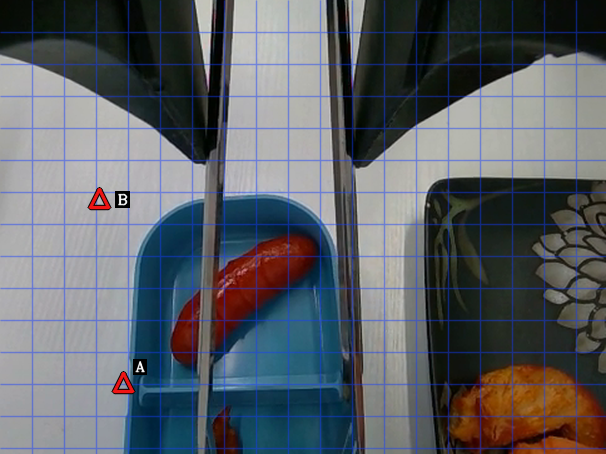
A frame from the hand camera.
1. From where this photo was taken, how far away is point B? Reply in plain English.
304 mm from the camera.
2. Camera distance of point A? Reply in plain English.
Close to 262 mm.
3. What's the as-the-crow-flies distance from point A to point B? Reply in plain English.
Close to 116 mm.
